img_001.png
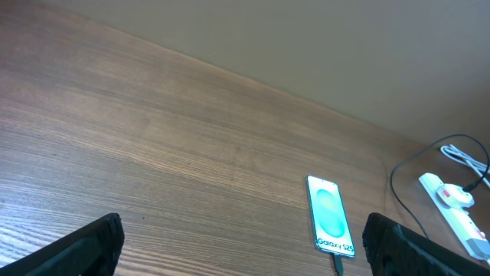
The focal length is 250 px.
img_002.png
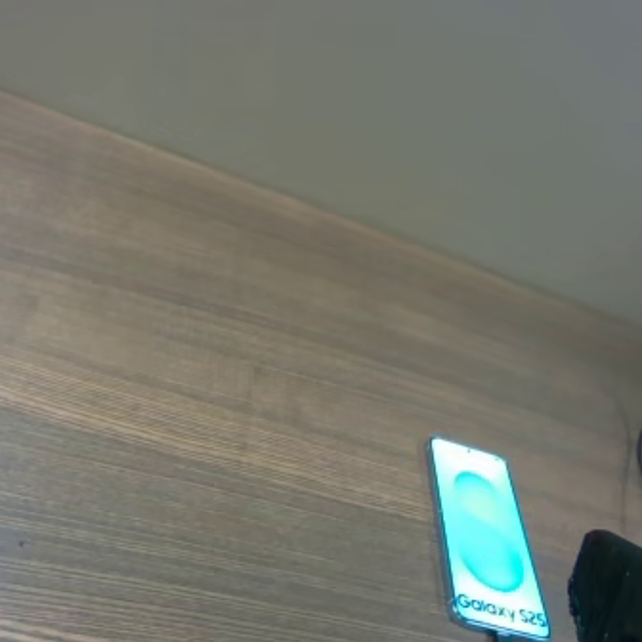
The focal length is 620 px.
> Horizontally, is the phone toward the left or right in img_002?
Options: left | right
right
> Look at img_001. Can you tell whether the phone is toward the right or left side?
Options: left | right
right
